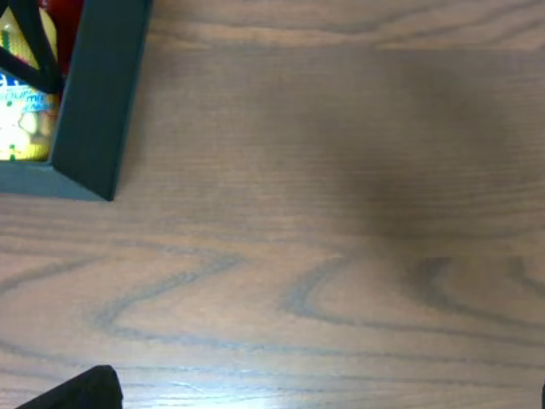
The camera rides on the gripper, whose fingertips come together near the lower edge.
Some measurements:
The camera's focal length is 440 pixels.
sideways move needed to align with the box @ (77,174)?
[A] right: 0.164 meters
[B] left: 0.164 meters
[B]
